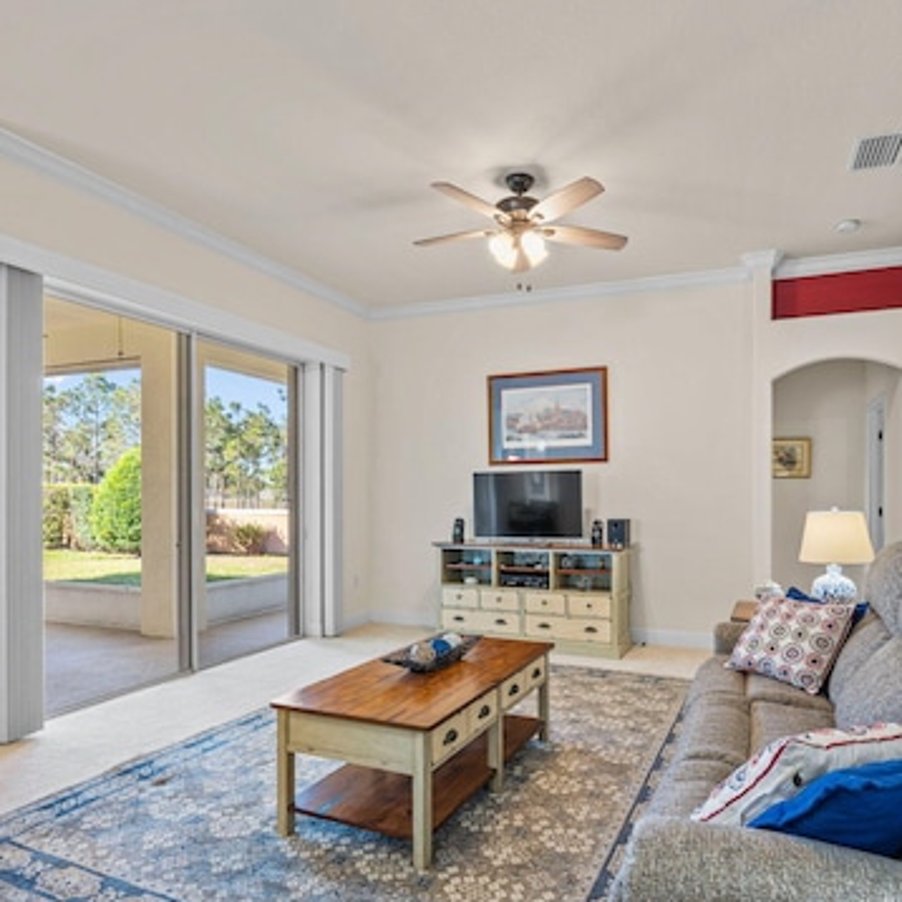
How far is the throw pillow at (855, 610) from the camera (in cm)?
288.3
